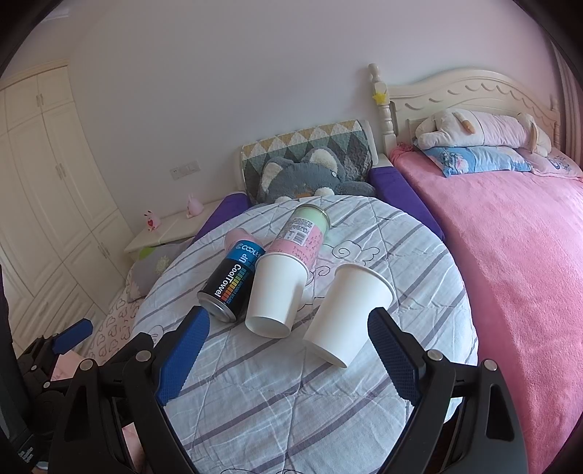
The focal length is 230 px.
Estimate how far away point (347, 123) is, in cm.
100.9
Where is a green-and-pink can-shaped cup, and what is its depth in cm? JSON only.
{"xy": [300, 239], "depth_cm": 30.7}
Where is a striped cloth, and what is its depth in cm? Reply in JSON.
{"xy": [258, 405], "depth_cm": 19.0}
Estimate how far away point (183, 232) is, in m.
1.265
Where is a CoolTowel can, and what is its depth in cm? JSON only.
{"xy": [223, 296], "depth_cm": 27.1}
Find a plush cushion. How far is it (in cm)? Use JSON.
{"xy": [454, 160], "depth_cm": 72.2}
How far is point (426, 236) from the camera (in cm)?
31.5
